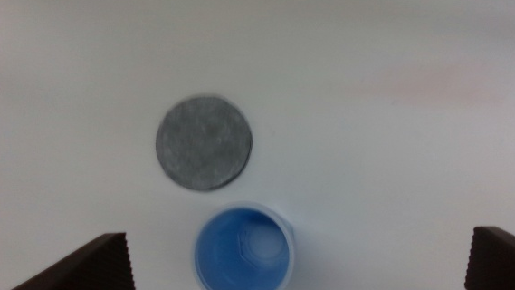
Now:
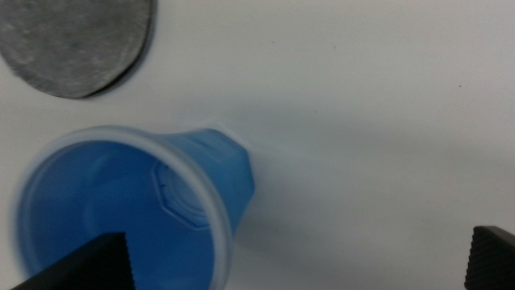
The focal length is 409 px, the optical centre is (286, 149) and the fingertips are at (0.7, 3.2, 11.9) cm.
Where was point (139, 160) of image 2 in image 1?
[236, 226]
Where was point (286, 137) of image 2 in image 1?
[315, 220]
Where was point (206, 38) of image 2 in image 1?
[276, 165]
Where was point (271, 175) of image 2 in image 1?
[304, 242]
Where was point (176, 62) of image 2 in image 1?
[259, 175]
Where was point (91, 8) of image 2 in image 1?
[217, 145]
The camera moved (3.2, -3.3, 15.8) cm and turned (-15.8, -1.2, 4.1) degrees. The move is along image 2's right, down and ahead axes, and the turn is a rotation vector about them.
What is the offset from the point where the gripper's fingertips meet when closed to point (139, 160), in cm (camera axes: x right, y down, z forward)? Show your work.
In image 1: (236, 226)
Lens distortion: small
Corrected for the turn = (236, 226) rotated by (15.8, 1.2, -4.1) degrees = (247, 115)
Parallax in x = 247 − 139 = 108 px
Pixels from centre = 247 − 286 = -39 px
Depth = (focal length × move right − pixels from centre × move ahead) ÷ parallax = (409 × 3.2 − (-39) × 15.8) ÷ 108 = (1308.8 − (-616.2)) ÷ 108 = 1925 ÷ 108 = 17.8 cm
Right of the camera = (x − centre x) × depth ÷ focal length = (139 − 286) × 17.8 ÷ 409 = -6.4 cm
Down from the camera = (y − centre y) × depth ÷ focal length = (160 − 149) × 17.8 ÷ 409 = 0.5 cm
Offset = (right, down, depth) − fingertips = (-6.4, 0.5, 17.8) − (0.7, 3.2, 11.9) = (-7.1, -2.7, 5.9) cm
Between the fingers? no
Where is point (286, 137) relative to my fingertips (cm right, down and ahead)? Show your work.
In image 1: (315, 220)
Lens distortion: small
Corrected for the turn = (315, 220) rotated by (15.8, 1.2, -4.1) degrees = (324, 104)
Parallax in x = 324 − 286 = 38 px
Pixels from centre = 324 − 286 = 38 px
Depth = (focal length × move right − pixels from centre × move ahead) ÷ parallax = (409 × 3.2 − 38 × 15.8) ÷ 38 = (1308.8 − 600.4) ÷ 38 = 708.4 ÷ 38 = 18.6 cm
Right of the camera = (x − centre x) × depth ÷ focal length = (286 − 286) × 18.6 ÷ 409 = 0.0 cm
Down from the camera = (y − centre y) × depth ÷ focal length = (137 − 149) × 18.6 ÷ 409 = -0.5 cm
Offset = (right, down, depth) − fingertips = (0.0, -0.5, 18.6) − (0.7, 3.2, 11.9) = (-0.7, -3.7, 6.7) cm
Between the fingers? no
